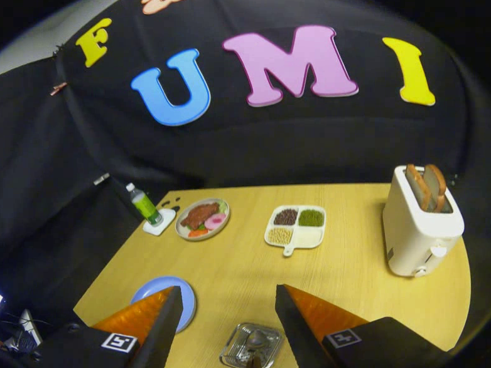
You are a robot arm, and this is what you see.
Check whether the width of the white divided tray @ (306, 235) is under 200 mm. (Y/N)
Y

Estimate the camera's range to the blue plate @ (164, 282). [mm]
513

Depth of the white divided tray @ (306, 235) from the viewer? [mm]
489

